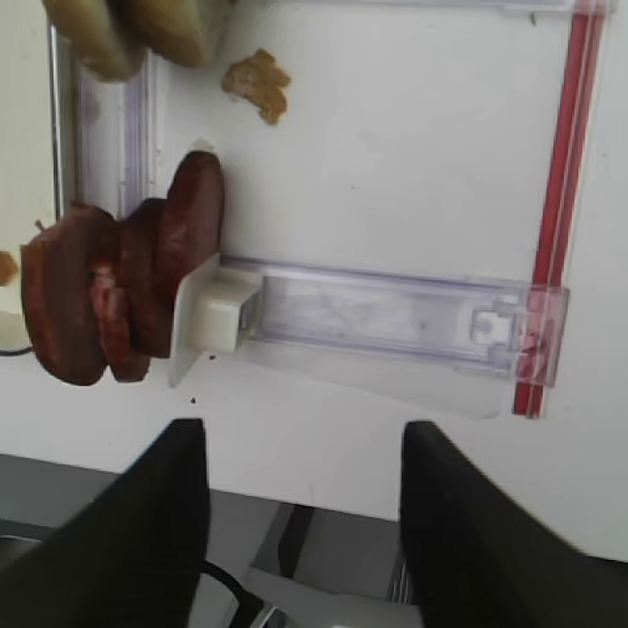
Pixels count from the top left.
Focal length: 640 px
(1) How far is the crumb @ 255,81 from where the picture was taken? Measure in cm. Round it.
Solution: about 24 cm
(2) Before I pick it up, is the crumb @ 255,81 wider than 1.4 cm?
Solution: yes
